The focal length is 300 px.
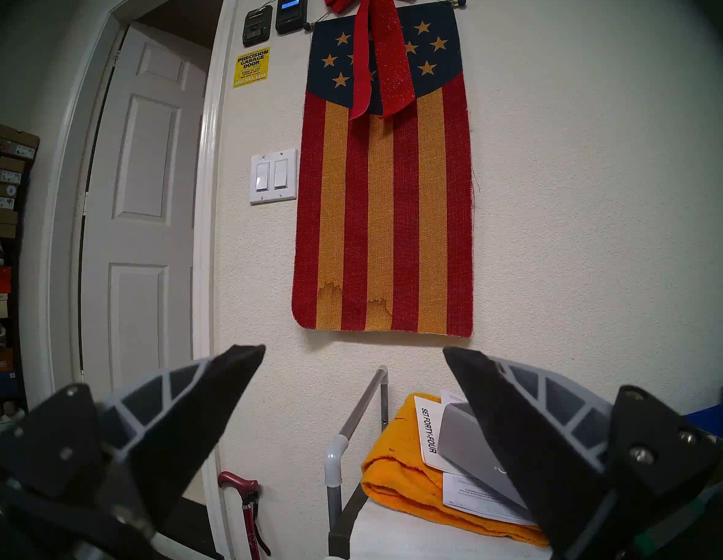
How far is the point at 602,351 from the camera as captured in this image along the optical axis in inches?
18.37

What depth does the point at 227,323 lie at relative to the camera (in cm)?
65.1

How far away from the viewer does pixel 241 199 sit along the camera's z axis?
2.145ft

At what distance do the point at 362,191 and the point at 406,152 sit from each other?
113 mm

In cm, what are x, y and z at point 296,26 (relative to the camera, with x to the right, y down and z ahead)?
(-15.6, -62.1, 63.3)

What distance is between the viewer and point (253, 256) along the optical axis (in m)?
0.640

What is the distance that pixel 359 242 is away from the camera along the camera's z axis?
1.889ft

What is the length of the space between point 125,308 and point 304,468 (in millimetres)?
1055

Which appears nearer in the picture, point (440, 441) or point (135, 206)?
point (440, 441)

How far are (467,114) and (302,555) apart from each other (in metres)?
1.007

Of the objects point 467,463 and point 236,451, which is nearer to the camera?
point 467,463

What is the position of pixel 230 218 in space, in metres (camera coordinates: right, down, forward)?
(-0.300, -0.141, 0.659)

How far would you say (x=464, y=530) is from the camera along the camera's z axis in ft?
0.669

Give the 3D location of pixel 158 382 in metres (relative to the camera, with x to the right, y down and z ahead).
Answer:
(-0.056, 0.028, 0.075)

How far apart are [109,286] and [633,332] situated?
163.7 cm

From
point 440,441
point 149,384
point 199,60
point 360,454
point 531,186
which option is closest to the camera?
point 149,384

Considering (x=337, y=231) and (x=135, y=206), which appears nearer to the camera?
(x=337, y=231)

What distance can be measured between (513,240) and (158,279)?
136.1 cm

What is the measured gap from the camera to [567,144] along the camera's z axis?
1.609ft

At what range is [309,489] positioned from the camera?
0.584 meters

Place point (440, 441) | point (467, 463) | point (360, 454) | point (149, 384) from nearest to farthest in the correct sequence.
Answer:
1. point (149, 384)
2. point (467, 463)
3. point (440, 441)
4. point (360, 454)

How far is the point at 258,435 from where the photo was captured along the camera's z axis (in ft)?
2.031

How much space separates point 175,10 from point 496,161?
5.447 feet
